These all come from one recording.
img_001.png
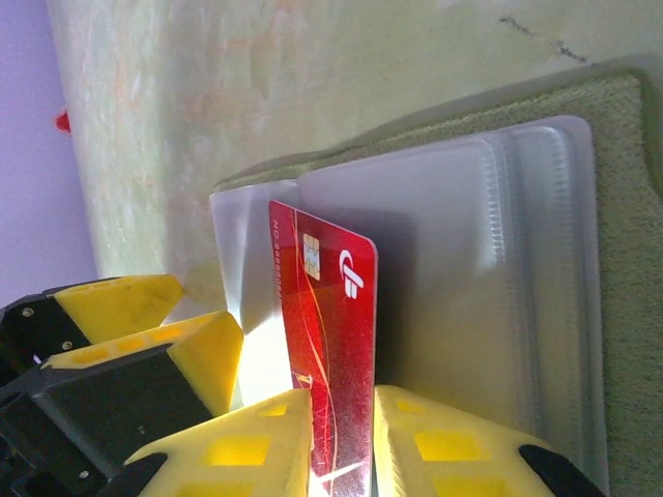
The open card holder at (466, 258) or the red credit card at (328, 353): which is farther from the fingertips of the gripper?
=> The open card holder.
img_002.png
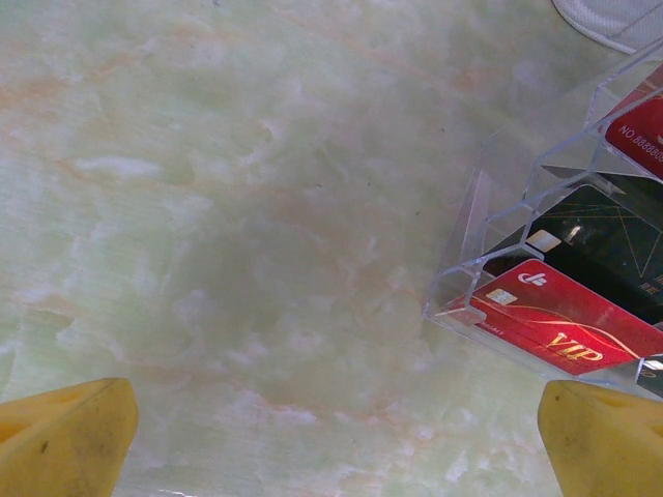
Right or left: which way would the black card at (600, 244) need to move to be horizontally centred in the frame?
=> Left.
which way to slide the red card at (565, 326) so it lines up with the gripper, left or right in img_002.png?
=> Left.
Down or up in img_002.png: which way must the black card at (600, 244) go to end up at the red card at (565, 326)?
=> Down.
